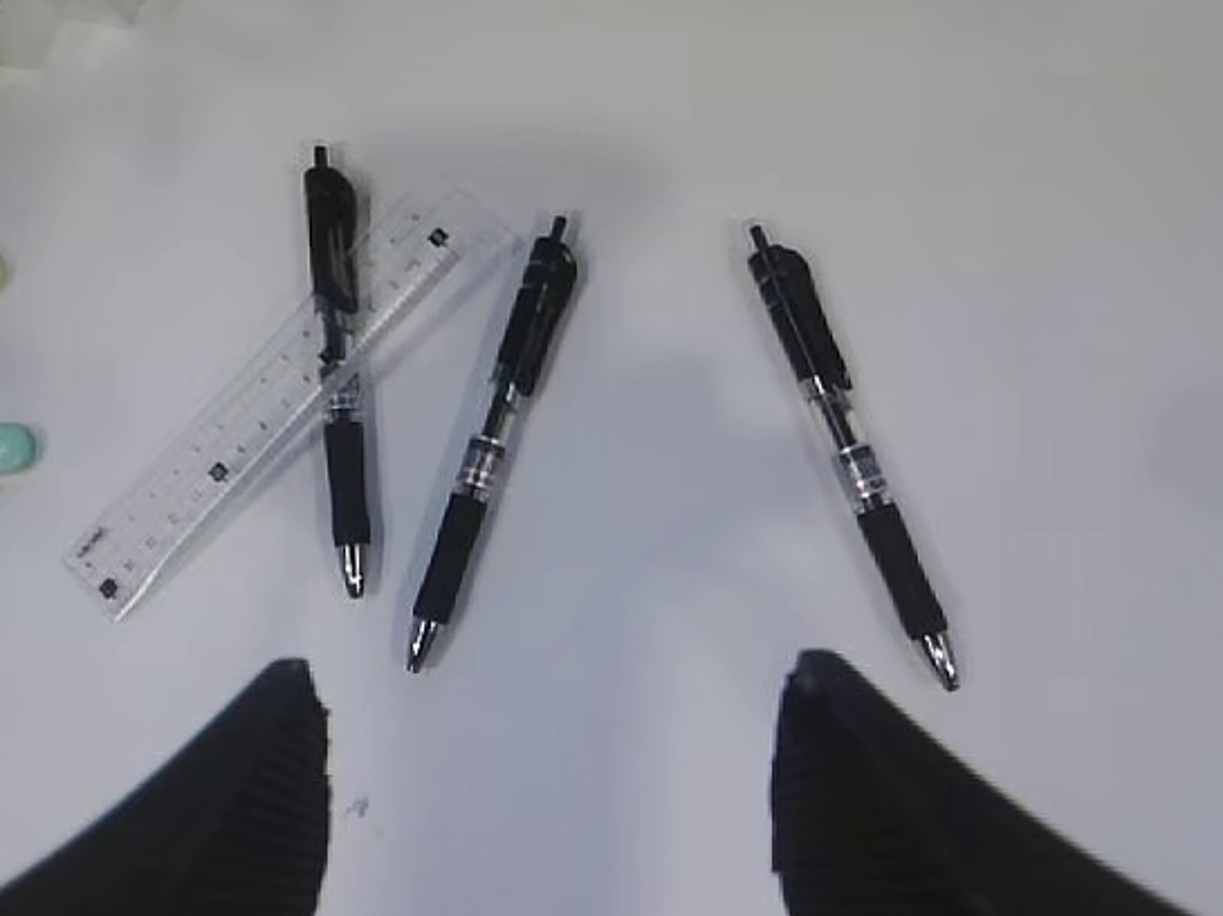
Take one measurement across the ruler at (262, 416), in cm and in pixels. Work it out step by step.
True size ≈ 17.2 cm
Edge pixels: (91, 589), (475, 204)
Size in pixels = sqrt((475 - 91)^2 + (589 - 204)^2) = 544 px
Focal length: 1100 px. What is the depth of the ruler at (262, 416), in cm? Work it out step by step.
Depth = focal length * true size / size in pixels = 1100 * 17.2 / 544 = 34.8 cm
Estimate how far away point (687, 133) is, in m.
0.35
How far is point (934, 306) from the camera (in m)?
0.33
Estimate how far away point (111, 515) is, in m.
0.35
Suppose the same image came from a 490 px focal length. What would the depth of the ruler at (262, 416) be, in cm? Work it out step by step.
Depth = focal length * true size / size in pixels = 490 * 17.2 / 544 = 15.5 cm
